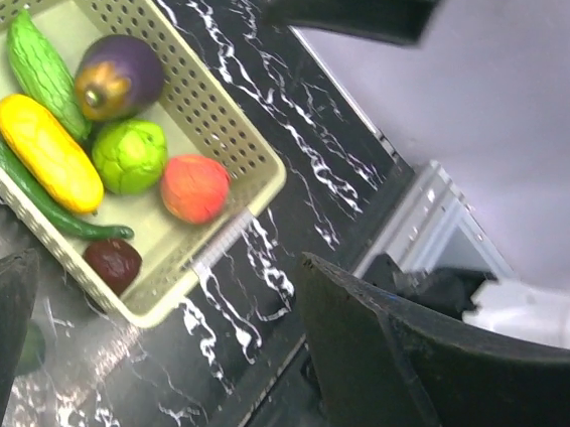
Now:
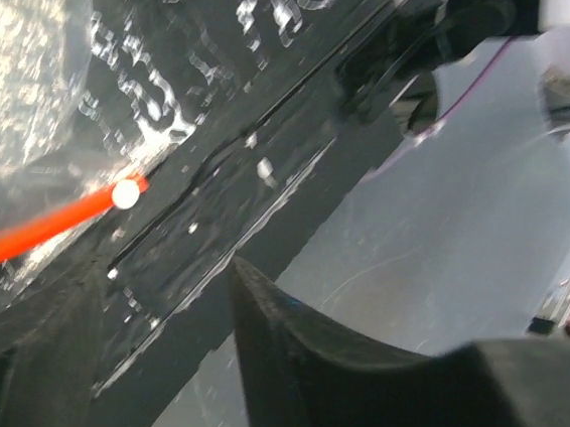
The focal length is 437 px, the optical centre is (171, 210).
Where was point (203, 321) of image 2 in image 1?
out of view
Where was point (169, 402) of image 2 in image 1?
out of view
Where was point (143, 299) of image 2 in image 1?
out of view
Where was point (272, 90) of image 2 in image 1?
[241, 409]
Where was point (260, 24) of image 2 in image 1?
[223, 353]
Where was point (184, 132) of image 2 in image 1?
out of view
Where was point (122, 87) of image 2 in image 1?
out of view
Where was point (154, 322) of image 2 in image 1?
out of view
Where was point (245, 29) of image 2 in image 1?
[209, 362]
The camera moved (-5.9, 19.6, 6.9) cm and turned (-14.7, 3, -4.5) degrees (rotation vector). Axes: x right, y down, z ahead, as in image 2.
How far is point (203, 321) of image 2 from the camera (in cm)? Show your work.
Same point in image 1: out of view, so can't triangulate
Depth by eye ≈ 36.9 cm
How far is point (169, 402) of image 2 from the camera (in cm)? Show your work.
Same point in image 1: out of view, so can't triangulate
Depth by eye ≈ 35.7 cm
